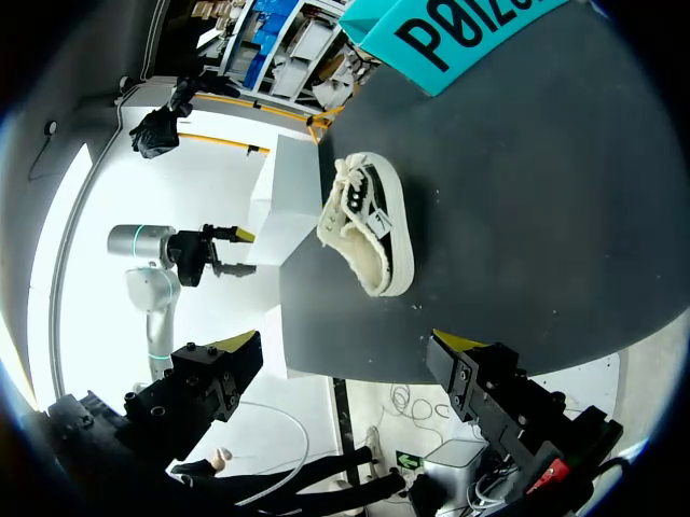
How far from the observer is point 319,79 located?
6.497ft

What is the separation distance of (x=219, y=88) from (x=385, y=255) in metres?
2.106

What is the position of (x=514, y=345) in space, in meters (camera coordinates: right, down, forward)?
(0.174, 0.093, 0.174)

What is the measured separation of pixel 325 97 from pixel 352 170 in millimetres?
2393

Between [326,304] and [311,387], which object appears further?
[311,387]

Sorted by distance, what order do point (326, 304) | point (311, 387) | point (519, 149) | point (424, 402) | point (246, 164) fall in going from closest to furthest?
point (519, 149)
point (326, 304)
point (424, 402)
point (311, 387)
point (246, 164)

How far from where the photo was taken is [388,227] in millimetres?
298

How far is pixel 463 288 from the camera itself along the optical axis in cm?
24.1

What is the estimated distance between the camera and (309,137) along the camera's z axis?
7.076 ft

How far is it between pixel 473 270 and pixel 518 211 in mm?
86

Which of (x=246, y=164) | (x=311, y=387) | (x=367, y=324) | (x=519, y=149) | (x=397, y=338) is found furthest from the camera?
(x=246, y=164)

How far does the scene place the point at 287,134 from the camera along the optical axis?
205.8 centimetres

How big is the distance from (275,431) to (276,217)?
65.13 inches

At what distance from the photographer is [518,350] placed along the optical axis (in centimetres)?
17.0

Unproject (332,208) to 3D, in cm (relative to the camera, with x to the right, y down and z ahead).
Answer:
(-2.2, -7.4, 35.1)

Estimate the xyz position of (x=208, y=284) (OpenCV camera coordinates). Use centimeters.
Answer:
(-98.5, 20.9, 141.0)

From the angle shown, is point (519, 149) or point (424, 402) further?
point (424, 402)

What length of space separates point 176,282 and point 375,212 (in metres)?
0.508

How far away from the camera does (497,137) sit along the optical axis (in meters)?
0.205

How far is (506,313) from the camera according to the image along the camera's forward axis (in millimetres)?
190

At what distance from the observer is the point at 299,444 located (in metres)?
1.331

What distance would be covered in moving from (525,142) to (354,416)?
1978mm

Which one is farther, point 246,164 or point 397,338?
point 246,164
